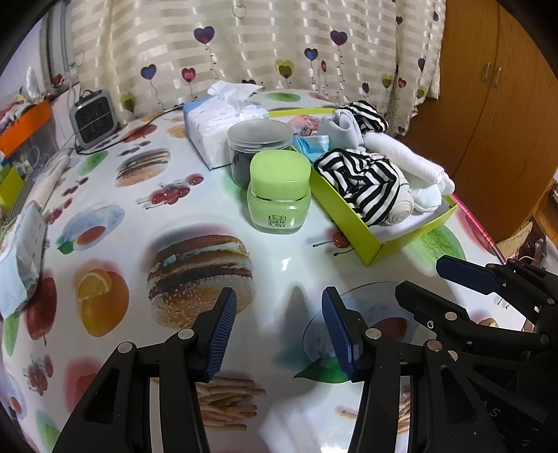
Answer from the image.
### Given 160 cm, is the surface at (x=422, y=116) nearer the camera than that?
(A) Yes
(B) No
(A)

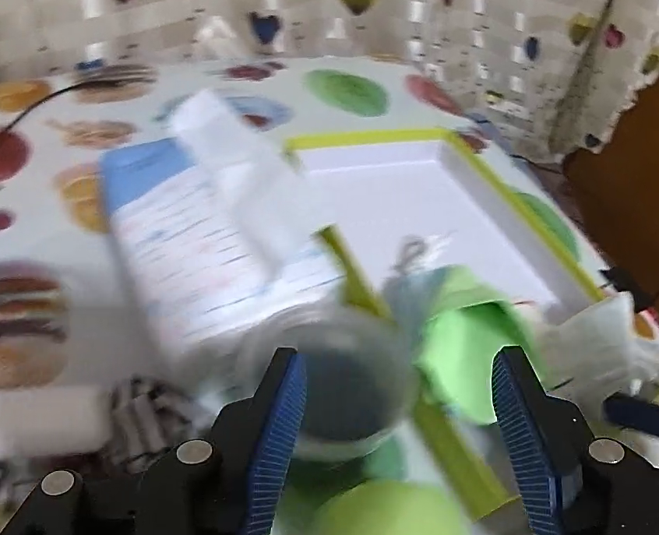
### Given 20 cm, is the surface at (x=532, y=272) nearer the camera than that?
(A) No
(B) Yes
(A)

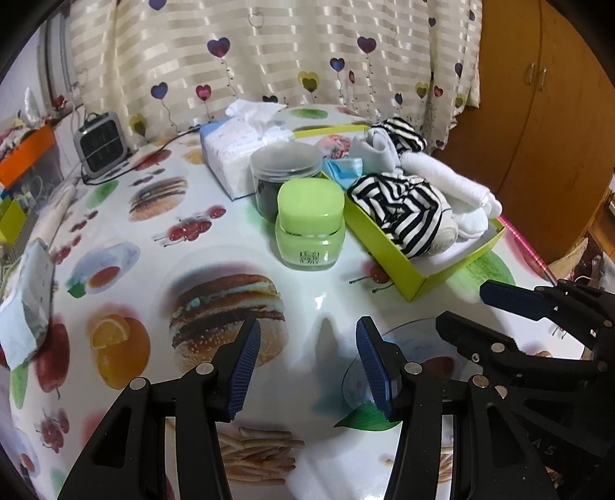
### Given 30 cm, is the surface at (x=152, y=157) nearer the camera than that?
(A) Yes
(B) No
(B)

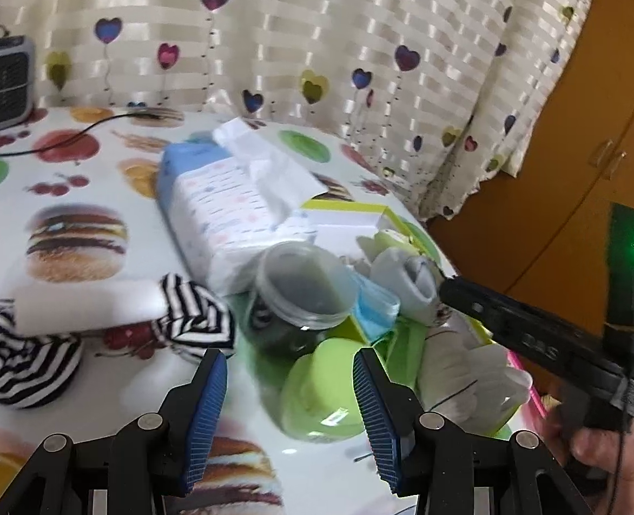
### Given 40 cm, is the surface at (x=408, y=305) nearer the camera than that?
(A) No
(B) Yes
(B)

